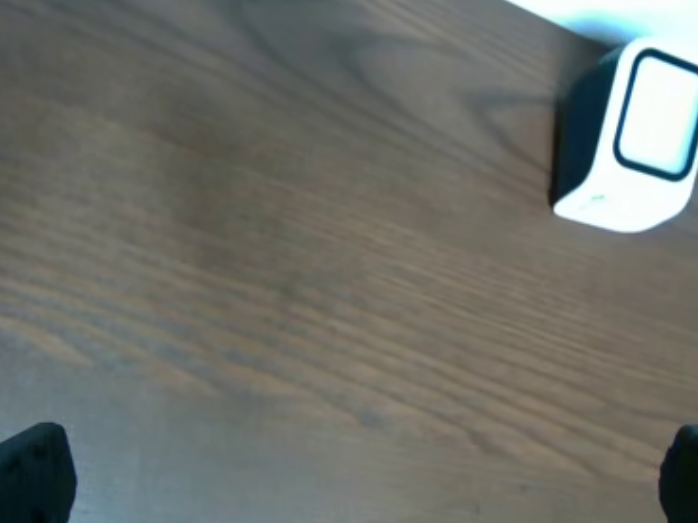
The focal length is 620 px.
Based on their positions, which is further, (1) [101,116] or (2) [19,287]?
(1) [101,116]

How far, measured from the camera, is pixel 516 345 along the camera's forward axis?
17.46 inches

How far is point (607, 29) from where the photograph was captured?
1.675 feet

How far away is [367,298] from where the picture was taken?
0.412 metres

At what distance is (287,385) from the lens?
1.263ft

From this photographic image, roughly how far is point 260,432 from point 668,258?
0.362m

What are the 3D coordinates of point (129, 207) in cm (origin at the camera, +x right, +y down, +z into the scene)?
(-13.2, -3.3, 37.3)

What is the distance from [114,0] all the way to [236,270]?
190 millimetres

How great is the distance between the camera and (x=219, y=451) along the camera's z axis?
1.197 feet

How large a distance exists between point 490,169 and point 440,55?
96 millimetres

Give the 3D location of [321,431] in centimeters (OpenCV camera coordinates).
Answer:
(-1.7, 10.5, 38.7)

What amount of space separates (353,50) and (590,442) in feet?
1.099

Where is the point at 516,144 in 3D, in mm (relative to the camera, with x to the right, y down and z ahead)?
(131, -91, 476)

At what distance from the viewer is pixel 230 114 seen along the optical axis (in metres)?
0.404

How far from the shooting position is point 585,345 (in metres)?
0.463

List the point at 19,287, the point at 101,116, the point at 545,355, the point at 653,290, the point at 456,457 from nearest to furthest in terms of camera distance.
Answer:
the point at 19,287
the point at 101,116
the point at 456,457
the point at 545,355
the point at 653,290

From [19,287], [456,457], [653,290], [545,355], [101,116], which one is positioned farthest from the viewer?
[653,290]

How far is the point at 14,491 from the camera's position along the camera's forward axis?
0.270ft

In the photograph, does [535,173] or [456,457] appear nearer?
[456,457]

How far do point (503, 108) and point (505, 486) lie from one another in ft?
0.918

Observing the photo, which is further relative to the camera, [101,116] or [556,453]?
[556,453]

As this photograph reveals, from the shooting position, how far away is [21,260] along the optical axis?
0.349m

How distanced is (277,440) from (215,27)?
272 mm
